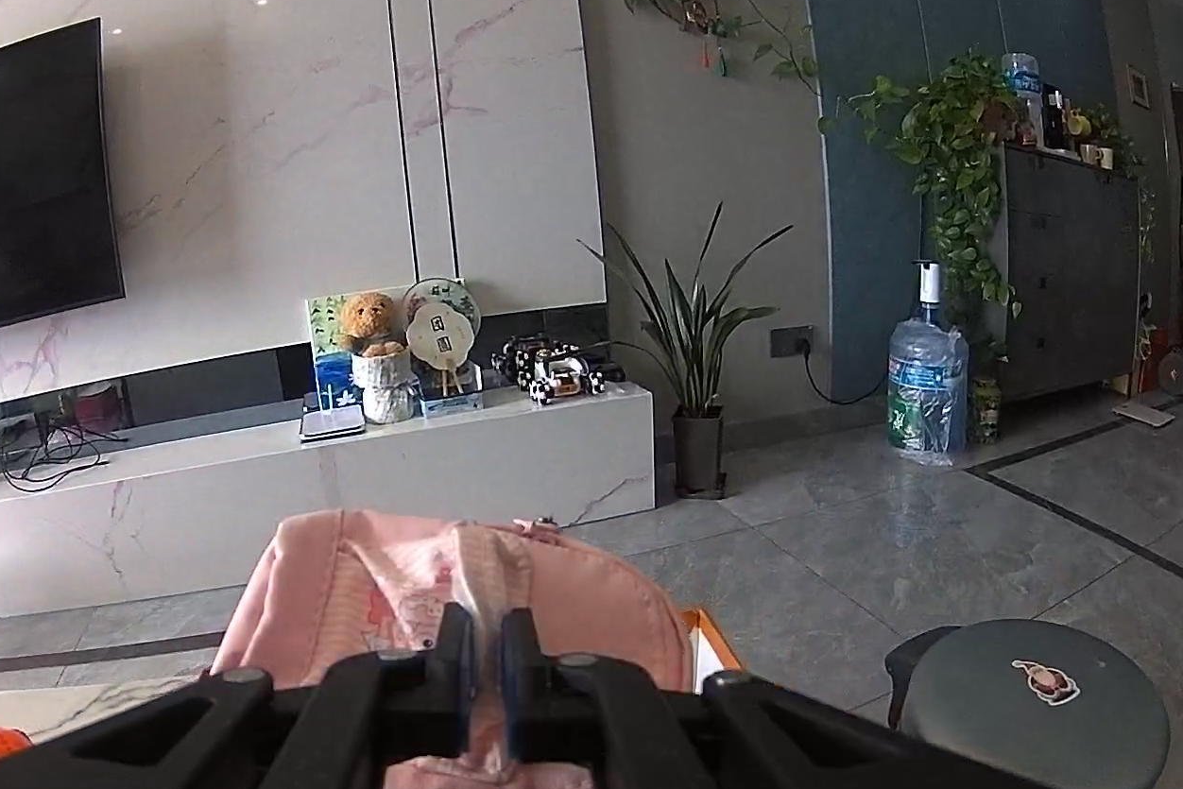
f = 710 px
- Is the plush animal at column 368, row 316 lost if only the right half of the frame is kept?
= yes
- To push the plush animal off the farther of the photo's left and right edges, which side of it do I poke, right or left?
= left
